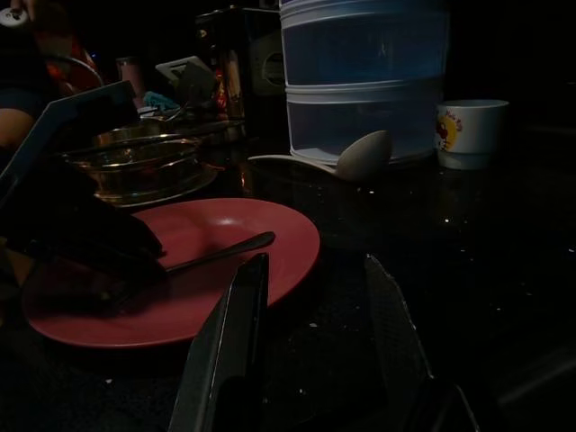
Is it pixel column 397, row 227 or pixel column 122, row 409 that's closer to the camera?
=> pixel column 122, row 409
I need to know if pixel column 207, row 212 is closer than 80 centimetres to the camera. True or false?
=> true
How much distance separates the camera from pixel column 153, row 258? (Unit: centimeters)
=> 28.1
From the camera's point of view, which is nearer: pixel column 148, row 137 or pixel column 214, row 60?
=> pixel column 148, row 137
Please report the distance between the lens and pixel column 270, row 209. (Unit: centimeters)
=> 36.8
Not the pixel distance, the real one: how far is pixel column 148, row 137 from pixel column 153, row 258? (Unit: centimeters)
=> 40.7
